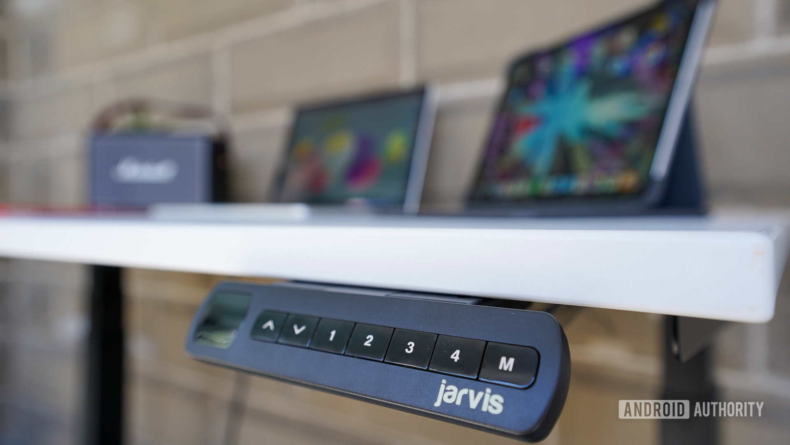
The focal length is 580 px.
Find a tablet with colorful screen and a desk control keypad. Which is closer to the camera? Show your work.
Tablet with colorful screen: at (360, 151), depth ≈ 76.9 cm
Desk control keypad: at (395, 352), depth ≈ 28.5 cm
Depths: 28.5 < 76.9
Answer: desk control keypad
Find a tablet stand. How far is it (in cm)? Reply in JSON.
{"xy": [685, 173], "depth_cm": 53.5}
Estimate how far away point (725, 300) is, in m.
0.240
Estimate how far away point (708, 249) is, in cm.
24.2
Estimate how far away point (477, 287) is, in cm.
28.5
